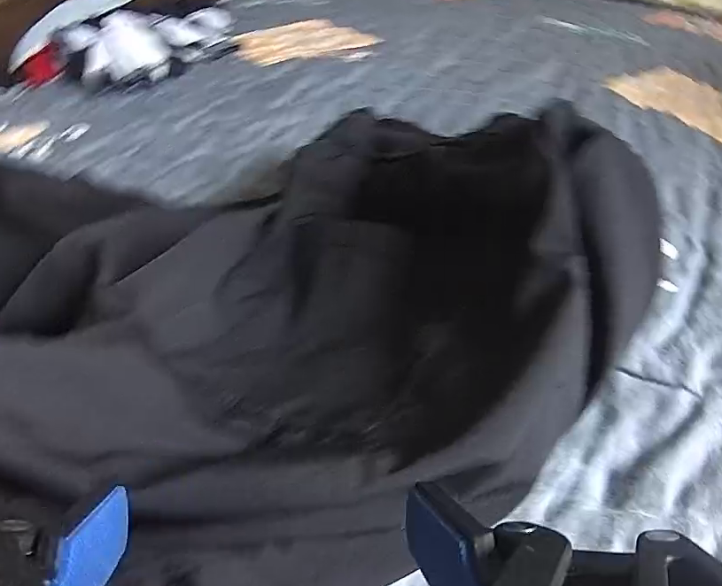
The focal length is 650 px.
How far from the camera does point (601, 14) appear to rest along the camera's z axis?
1017 millimetres

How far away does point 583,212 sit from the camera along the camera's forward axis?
0.952 feet

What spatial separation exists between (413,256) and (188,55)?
57.6 cm

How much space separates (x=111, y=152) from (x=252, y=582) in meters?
0.46

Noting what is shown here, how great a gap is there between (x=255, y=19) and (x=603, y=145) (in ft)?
2.69

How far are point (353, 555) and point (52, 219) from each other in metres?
0.29

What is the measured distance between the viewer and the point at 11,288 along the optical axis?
14.19 inches

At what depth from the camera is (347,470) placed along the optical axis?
23.1 centimetres

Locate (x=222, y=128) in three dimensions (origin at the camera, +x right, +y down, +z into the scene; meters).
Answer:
(-0.125, -0.154, 0.594)

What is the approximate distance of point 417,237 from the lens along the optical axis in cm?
34.3

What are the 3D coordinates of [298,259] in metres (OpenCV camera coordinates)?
(-0.033, -0.018, 0.351)

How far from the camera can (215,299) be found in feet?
1.08

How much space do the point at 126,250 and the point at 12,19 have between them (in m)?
1.06

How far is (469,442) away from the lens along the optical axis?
8.87 inches

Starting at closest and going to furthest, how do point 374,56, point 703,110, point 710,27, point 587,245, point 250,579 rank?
point 250,579 < point 587,245 < point 703,110 < point 374,56 < point 710,27

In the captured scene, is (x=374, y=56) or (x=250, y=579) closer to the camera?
(x=250, y=579)

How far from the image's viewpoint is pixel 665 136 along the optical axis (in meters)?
0.59

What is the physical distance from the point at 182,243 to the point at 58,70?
22.32 inches

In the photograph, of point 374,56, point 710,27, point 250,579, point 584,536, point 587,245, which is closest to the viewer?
point 250,579

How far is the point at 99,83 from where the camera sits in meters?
0.70

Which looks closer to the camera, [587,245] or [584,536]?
[584,536]

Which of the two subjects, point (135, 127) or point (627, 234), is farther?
point (135, 127)

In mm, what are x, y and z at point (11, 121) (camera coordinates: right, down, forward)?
(-387, -202, 656)
